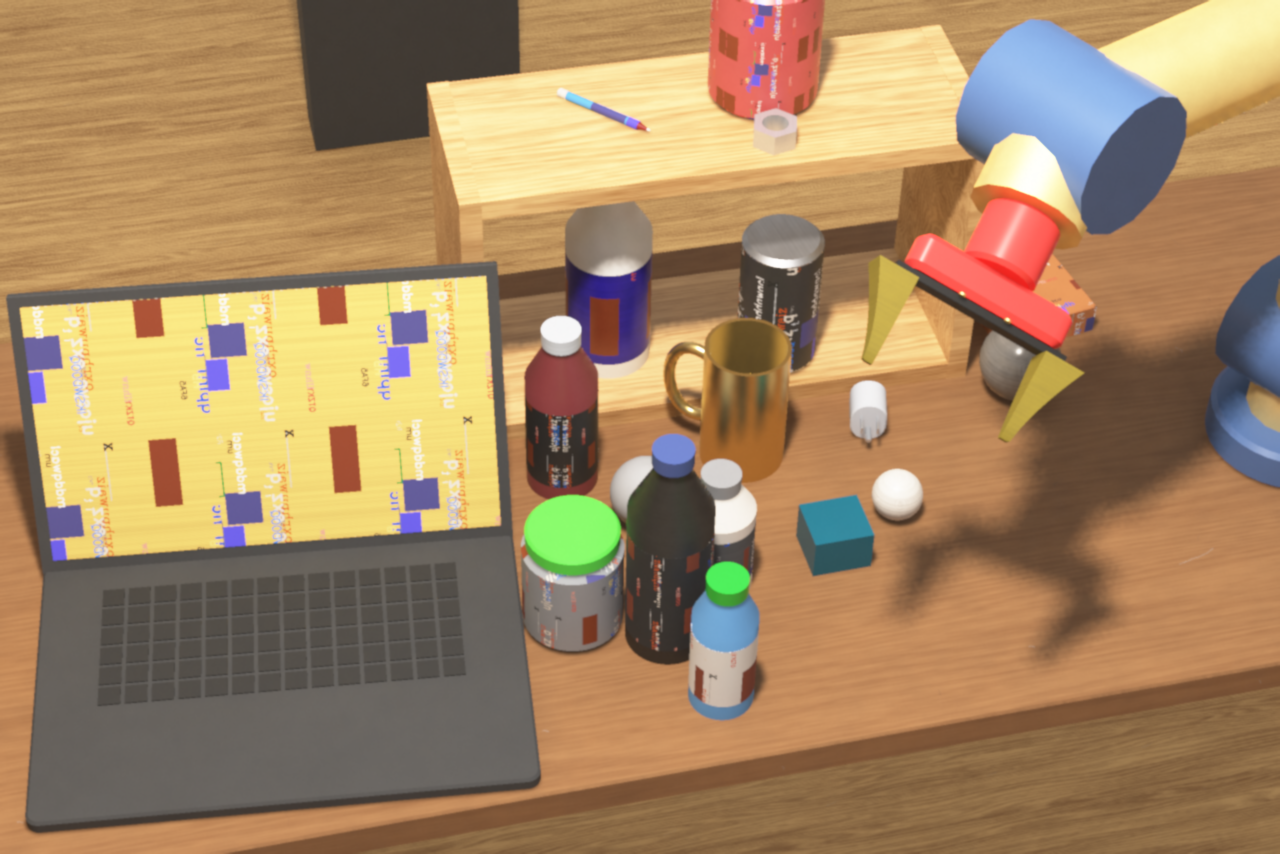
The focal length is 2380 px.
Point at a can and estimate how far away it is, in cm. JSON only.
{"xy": [783, 279], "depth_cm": 187.6}
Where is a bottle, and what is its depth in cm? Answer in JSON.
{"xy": [610, 284], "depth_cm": 187.5}
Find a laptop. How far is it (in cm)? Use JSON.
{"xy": [271, 546], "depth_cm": 180.2}
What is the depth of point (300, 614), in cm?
176.0
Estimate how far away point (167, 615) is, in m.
1.757
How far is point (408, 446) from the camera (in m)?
1.787
